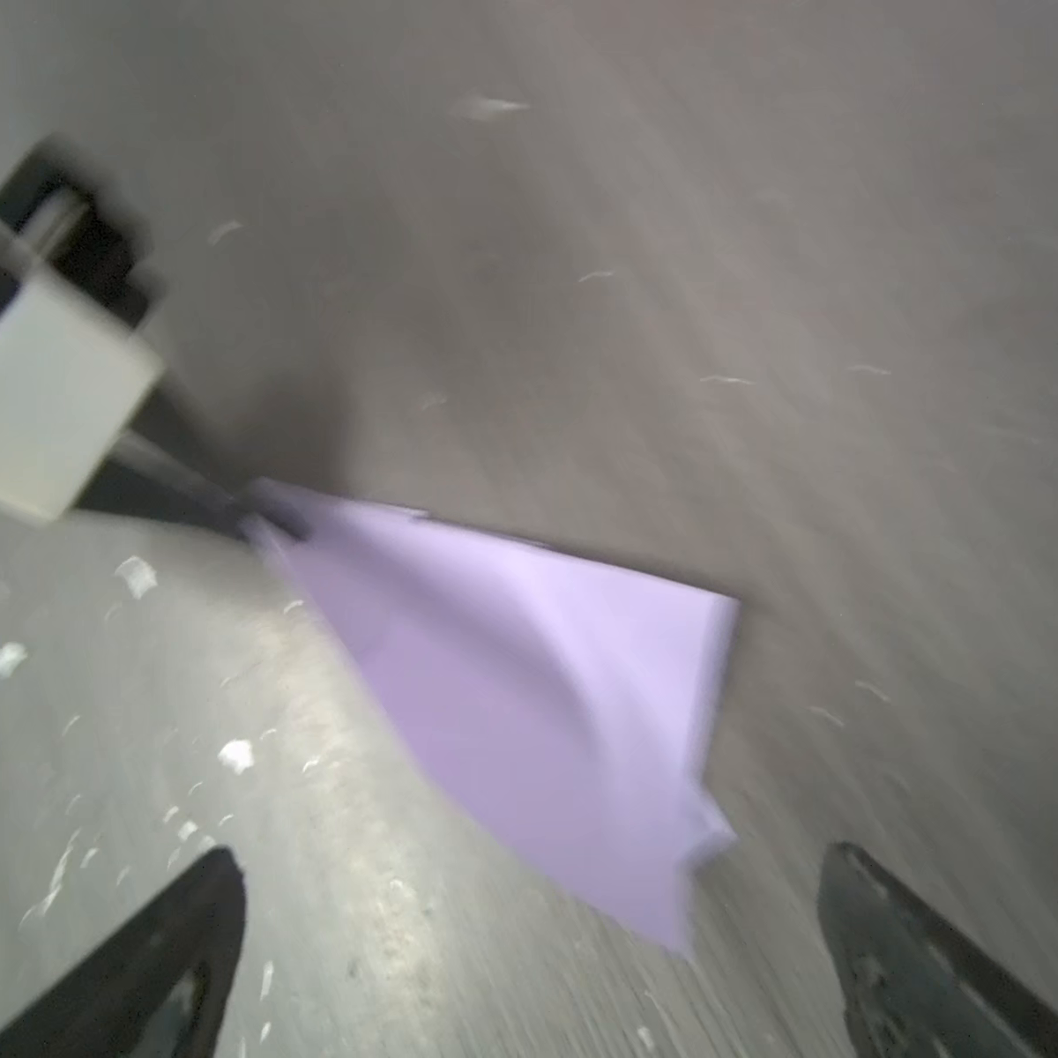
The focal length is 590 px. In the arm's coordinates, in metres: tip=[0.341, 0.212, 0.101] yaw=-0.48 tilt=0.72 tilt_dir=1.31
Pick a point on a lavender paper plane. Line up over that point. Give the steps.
Lavender paper plane: pixel (540, 666)
Going straight down, the gripper lands at: (585, 785)
Offset right in the image ≈ -0.014 m
Offset up in the image ≈ 0.032 m
Image right, in the arm's axes = (cos(yaw), sin(yaw)) = (cos(-0.48), sin(-0.48)) = (0.887, -0.462)
Image up, in the arm's axes = (-sin(yaw), cos(yaw)) = (0.462, 0.887)
Move = offset right × image right + offset up × image up = -0.014 × (0.887, -0.462) + 0.032 × (0.462, 0.887) = (0.002, 0.035) m
Target = tip + move = (0.341, 0.212) + (0.002, 0.035) = (0.343, 0.247) m
Distance to move = √(0.002² + 0.035²) = 0.035 m
Lined up before the move (within 0.02 m)? 0.035 ≥ 0.02, so no
